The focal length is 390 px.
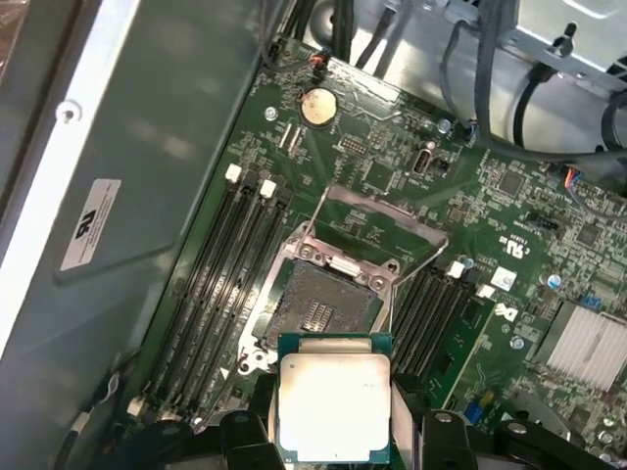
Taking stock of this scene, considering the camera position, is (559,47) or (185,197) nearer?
(559,47)

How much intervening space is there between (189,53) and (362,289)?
0.16 metres

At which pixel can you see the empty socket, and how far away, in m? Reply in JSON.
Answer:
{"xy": [323, 299], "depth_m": 0.234}

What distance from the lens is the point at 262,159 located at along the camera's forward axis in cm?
22.8

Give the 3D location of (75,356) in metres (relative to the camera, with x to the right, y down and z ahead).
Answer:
(-0.097, 0.048, 0.158)

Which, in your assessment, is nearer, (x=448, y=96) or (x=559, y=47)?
(x=559, y=47)

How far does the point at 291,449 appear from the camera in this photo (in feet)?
0.50

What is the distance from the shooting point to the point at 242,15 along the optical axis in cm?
16.6

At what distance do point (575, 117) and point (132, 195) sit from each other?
0.854 feet

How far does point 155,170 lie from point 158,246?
55 mm

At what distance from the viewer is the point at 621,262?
9.42 inches

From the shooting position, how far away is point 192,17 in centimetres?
12.0

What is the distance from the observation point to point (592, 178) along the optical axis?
242 mm

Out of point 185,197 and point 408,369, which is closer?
point 185,197

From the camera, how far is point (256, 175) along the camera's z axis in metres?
0.21

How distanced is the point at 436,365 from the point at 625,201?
0.15 metres

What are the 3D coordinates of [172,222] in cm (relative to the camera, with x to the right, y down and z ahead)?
(-7.2, -0.9, 20.2)

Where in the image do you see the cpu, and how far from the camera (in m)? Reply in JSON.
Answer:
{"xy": [333, 407], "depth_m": 0.150}

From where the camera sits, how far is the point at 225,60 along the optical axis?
0.17 m
